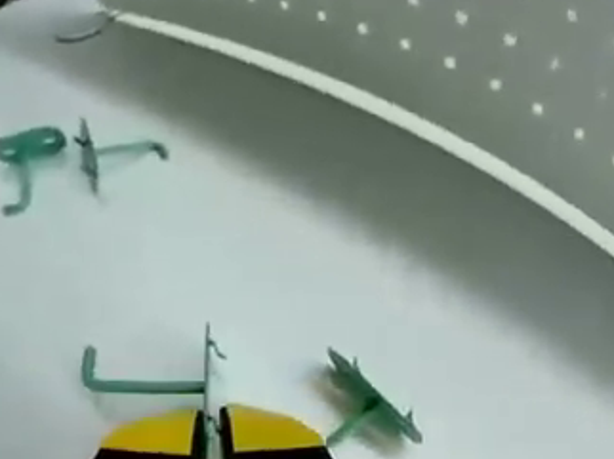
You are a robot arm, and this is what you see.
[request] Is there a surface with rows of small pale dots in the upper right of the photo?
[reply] Yes, there is
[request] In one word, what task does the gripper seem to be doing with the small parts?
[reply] Picking
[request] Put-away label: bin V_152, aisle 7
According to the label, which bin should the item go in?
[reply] The item should go in bin V_152.
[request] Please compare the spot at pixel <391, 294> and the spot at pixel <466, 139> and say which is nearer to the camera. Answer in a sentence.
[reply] The spot at pixel <391, 294> sits closer.
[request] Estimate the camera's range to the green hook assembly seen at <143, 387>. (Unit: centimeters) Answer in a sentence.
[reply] The camera is 12.5 centimetres from the green hook assembly seen at <143, 387>.
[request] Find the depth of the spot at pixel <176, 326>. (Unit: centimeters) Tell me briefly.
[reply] Estimated at 14.1 centimetres.
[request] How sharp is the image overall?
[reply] Somewhat soft and blurry
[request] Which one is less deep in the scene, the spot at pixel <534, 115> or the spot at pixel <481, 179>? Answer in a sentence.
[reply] The spot at pixel <534, 115> is the nearer one.
